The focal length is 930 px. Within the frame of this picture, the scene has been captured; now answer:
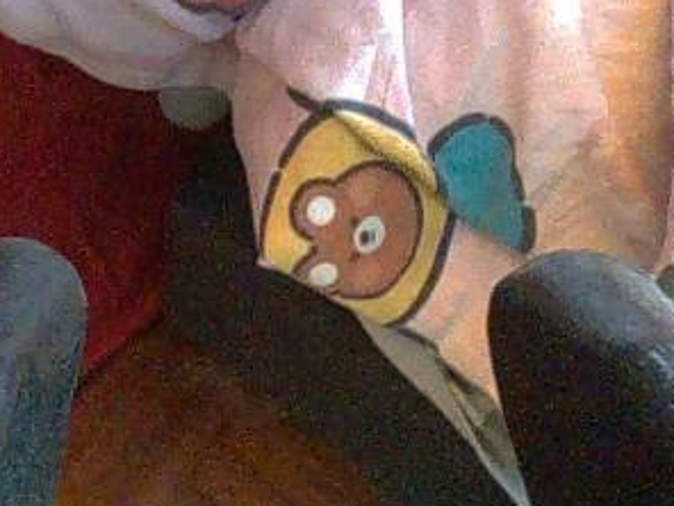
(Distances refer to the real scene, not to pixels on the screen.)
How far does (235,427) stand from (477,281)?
0.369 m

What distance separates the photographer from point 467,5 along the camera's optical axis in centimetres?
28.2

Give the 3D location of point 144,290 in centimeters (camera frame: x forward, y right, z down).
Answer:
(59.9, -13.0, 2.6)

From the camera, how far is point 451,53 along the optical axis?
0.284 m

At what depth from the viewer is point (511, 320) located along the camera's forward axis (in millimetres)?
104

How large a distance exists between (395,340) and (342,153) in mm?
108

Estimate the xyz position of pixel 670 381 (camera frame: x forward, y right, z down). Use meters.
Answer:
(0.077, 0.026, 0.010)

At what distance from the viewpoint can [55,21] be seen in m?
0.298

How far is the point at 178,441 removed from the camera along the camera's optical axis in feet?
2.072

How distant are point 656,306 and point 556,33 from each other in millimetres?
199

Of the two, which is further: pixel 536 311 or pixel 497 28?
pixel 497 28

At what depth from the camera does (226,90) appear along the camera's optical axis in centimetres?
36.4

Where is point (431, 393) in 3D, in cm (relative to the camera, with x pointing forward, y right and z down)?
(38.1, 3.6, 5.7)

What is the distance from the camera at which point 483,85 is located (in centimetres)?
28.4

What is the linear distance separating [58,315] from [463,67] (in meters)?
0.216

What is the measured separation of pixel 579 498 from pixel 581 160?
7.87 inches

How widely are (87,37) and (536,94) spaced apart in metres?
0.152

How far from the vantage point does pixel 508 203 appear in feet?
0.963

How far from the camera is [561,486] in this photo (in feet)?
0.303
